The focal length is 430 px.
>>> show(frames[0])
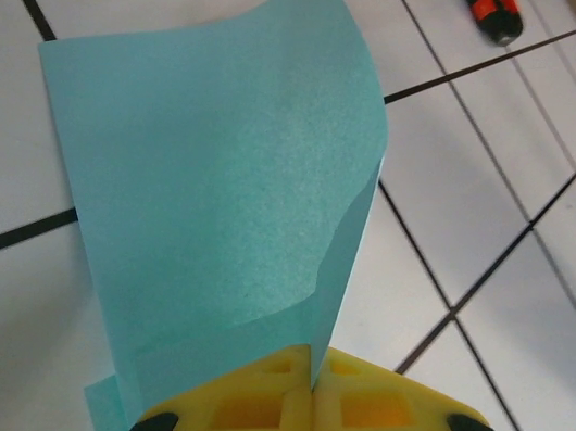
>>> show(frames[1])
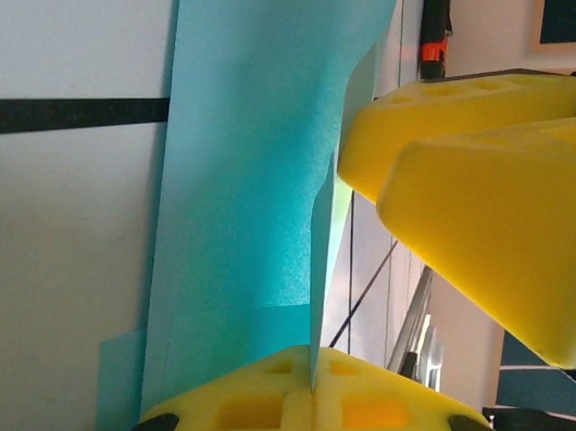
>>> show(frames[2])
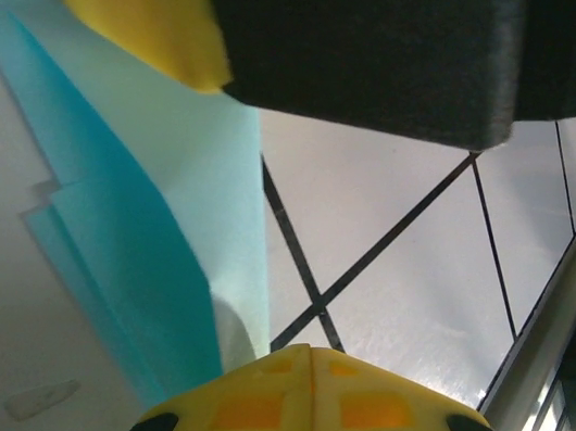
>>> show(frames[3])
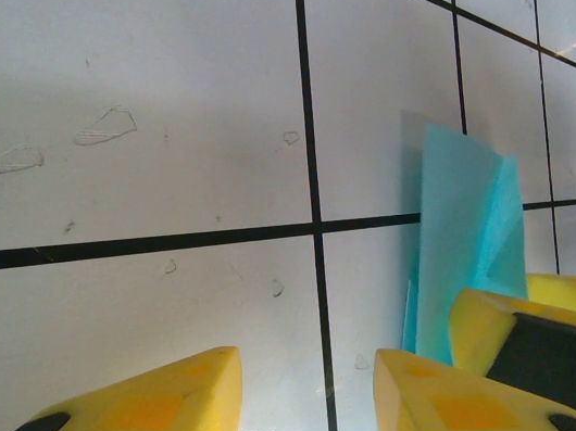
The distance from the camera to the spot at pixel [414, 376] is 3.0 inches.
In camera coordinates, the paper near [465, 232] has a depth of 7.7 inches.
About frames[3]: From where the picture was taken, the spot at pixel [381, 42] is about 6.7 inches away.
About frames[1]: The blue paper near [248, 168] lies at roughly 3.9 inches from the camera.
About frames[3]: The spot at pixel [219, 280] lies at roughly 4.8 inches from the camera.
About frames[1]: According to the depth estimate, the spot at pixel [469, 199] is 2.5 inches from the camera.
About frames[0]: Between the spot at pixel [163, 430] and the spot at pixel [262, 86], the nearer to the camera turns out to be the spot at pixel [163, 430].
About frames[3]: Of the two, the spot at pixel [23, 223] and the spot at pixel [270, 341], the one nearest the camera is the spot at pixel [23, 223].
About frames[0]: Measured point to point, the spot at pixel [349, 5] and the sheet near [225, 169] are 5.2 inches apart.
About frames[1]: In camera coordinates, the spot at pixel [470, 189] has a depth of 2.5 inches.
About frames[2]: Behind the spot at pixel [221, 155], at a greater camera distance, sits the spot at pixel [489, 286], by 3.6 inches.
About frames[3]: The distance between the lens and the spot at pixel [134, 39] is 4.3 inches.
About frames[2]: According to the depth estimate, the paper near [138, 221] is 3.5 inches from the camera.
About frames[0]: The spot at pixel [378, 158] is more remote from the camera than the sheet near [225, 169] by 1.6 inches.
